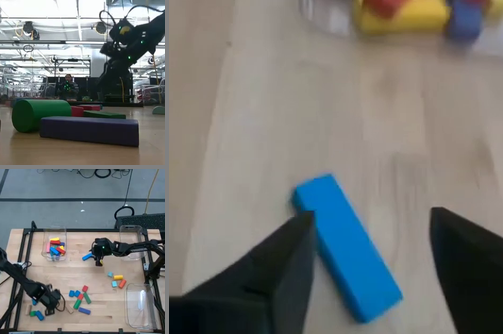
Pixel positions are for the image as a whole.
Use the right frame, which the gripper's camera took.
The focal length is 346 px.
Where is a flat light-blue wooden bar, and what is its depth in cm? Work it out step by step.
Location: (346, 248)
Opposite edges: (310, 179), (381, 313)
Apparent span = √((381 - 310)² + (313 - 179)²) = 152 px
Actual span ≈ 7.7 cm
Distance from the camera = focal length × actual span / apparent span = 346 × 7.7 / 152 = 17.5 cm
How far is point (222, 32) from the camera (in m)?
0.235
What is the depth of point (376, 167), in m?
0.214
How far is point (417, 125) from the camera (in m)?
0.237
